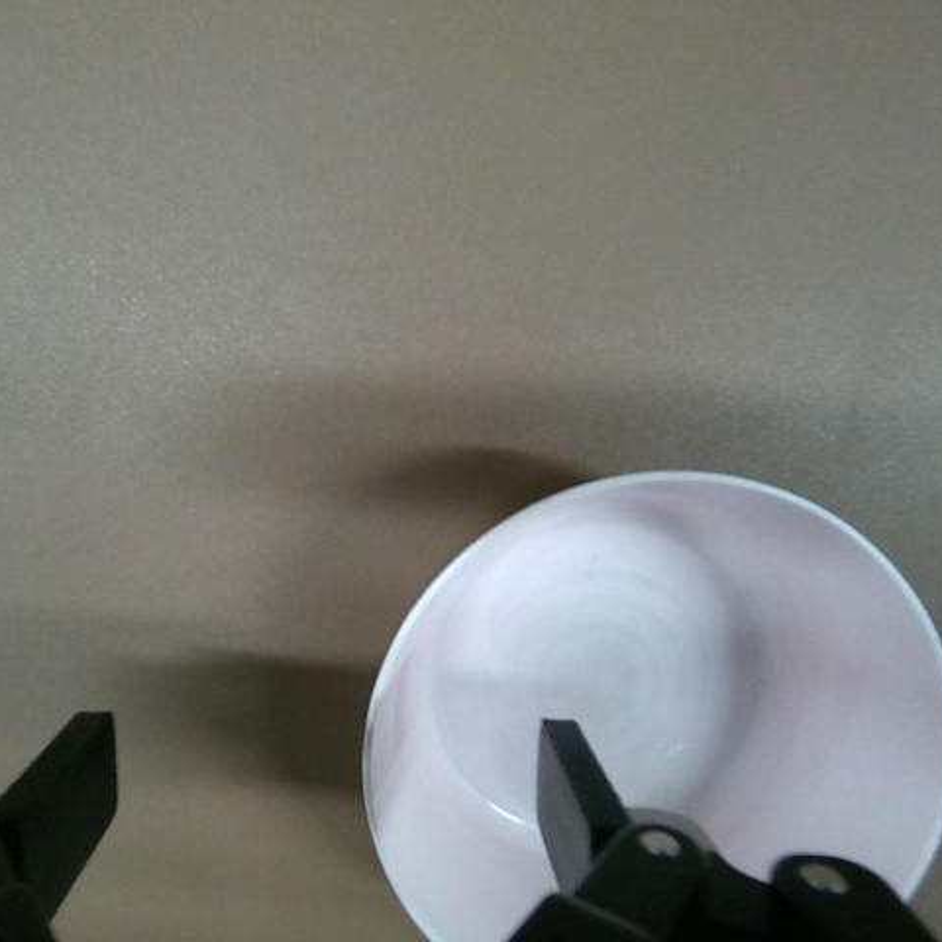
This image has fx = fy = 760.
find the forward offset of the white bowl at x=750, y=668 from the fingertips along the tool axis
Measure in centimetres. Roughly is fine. Still 3 centimetres.
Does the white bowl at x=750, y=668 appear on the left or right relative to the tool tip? From what I can see, right.
